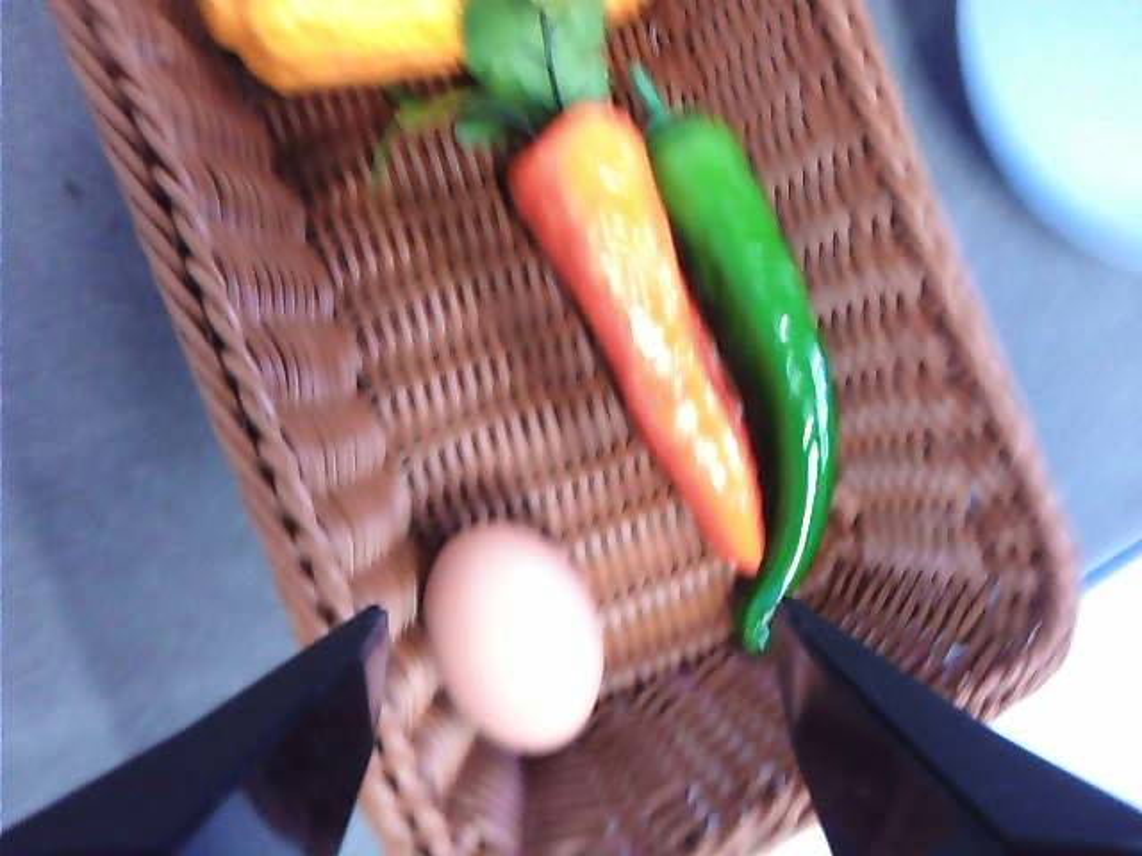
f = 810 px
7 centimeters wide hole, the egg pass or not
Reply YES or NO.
YES.
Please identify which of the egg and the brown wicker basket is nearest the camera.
egg
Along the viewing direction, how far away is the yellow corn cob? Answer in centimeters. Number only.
19.9
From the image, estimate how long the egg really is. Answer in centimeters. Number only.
6.0
